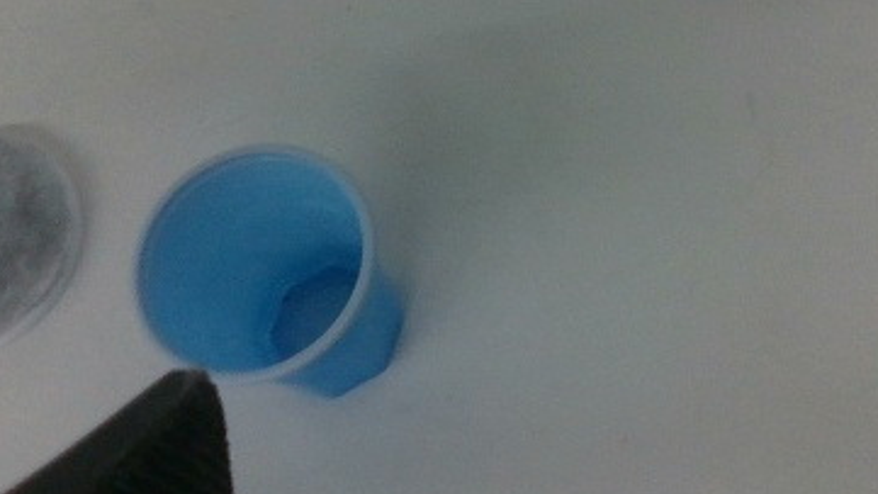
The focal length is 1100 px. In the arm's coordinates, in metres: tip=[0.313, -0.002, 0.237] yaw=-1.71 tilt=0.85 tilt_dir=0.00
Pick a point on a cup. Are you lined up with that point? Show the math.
Cup: at (271, 273)
Going straight down, the gripper lands: below the picture
Gap right in the picture ≈ -0.115 m
Gap up in the picture ≈ 0.113 m
Picture right, in the arm's axes = (cos(yaw), sin(yaw)) = (cos(-1.71), sin(-1.71)) = (-0.139, -0.990)
Picture up, in the arm's axes = (-sin(yaw), cos(yaw)) = (0.990, -0.139)
Move = gap right × picture right + gap up × picture up = -0.115 × (-0.139, -0.990) + 0.113 × (0.990, -0.139) = (0.128, 0.098) m
Target = tip + move = (0.313, -0.002) + (0.128, 0.098) = (0.441, 0.096) m
Length of the move = √(0.128² + 0.098²) = 0.161 m
Lined up (within 0.02 m)? 0.161 ≥ 0.02, so no
